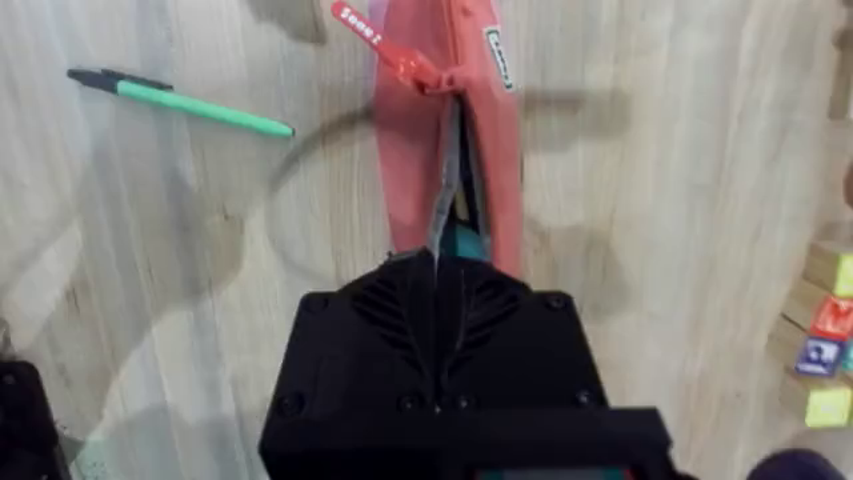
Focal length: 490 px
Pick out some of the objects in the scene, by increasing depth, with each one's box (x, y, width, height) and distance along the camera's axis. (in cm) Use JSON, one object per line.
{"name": "green pen", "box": [67, 69, 228, 68], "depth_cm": 31.5}
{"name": "colorful wooden block", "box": [794, 336, 51, 41], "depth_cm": 34.2}

